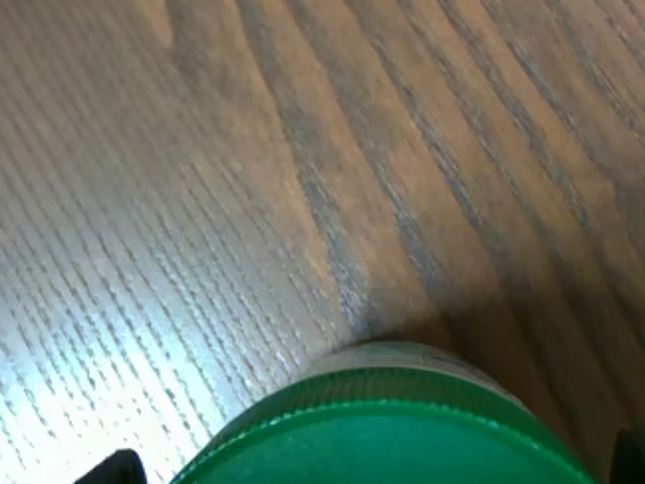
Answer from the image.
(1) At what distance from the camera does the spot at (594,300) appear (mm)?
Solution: 142 millimeters
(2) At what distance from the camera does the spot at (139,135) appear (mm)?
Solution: 159 millimeters
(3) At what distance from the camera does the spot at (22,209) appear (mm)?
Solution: 161 millimeters
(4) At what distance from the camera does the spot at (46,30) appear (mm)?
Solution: 164 millimeters
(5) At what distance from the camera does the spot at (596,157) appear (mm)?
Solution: 145 millimeters
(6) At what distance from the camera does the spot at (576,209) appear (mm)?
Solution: 144 millimeters
